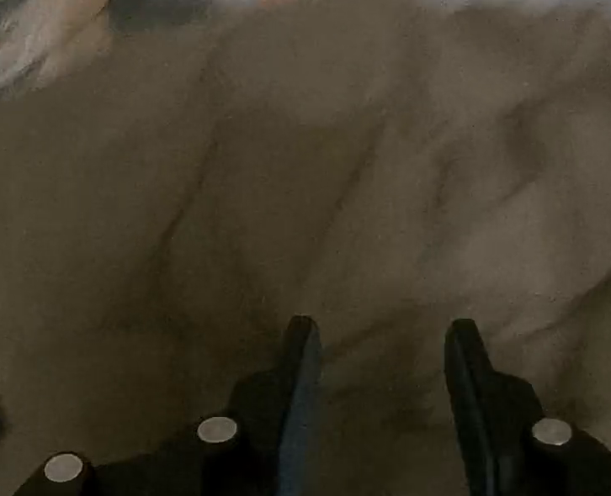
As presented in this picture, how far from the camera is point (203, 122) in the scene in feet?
0.699

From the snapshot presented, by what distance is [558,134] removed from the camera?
0.173 metres

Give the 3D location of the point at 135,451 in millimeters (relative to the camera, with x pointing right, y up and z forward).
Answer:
(-51, -60, 138)

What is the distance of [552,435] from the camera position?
7.1 centimetres

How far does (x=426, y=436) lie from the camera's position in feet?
0.410

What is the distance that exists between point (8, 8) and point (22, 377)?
101.1 centimetres

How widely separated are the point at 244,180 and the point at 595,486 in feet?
0.499

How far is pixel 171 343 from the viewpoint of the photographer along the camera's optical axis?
0.511 feet

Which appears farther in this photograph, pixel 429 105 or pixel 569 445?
pixel 429 105

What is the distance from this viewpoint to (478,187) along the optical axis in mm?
162

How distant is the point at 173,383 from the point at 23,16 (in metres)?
0.951

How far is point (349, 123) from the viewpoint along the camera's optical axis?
194 millimetres

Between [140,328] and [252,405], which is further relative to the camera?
[140,328]

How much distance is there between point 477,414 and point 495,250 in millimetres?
77

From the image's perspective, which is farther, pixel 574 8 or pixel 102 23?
pixel 102 23

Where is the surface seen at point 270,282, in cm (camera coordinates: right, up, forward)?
(-1.1, -1.0, 15.7)

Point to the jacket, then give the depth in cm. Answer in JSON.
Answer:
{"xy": [304, 189], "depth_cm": 17.5}

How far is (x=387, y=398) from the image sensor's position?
0.432 ft
